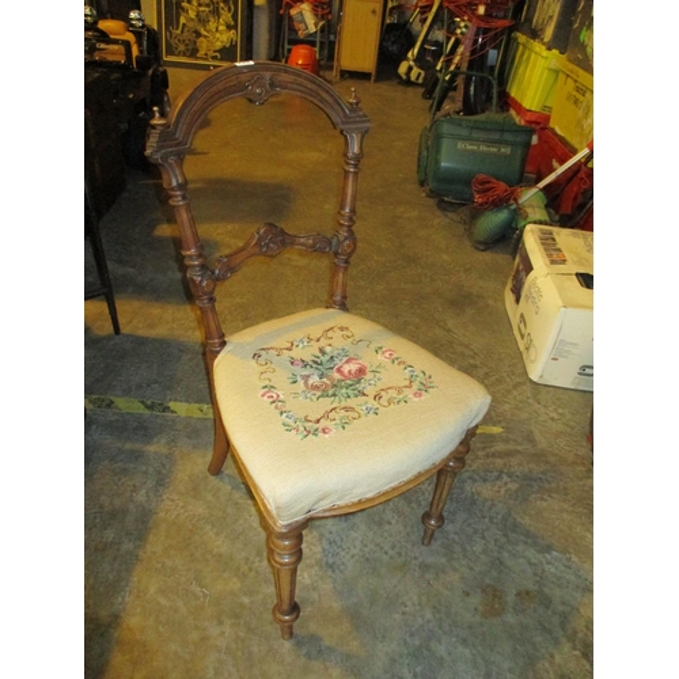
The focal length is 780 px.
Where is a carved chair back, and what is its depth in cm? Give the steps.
Position in the image: (266, 234)
Endpoints: (212, 361), (269, 63)
Apparent size = √((269 − 212)² + (361 − 63)²) = 303 px
True size ≈ 51.3 cm
Depth = focal length × true size ÷ apparent size = 780 × 51.3 ÷ 303 = 132.1 cm
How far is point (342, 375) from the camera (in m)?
1.40
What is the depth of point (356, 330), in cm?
150.8
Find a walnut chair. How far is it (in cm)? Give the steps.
Position in the image: (314, 360)
Endpoints: (224, 67), (424, 543)
Apparent size = √((424 − 224)² + (543 − 67)²) = 516 px
True size ≈ 88.5 cm
Depth = focal length × true size ÷ apparent size = 780 × 88.5 ÷ 516 = 133.8 cm
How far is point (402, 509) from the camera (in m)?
1.71
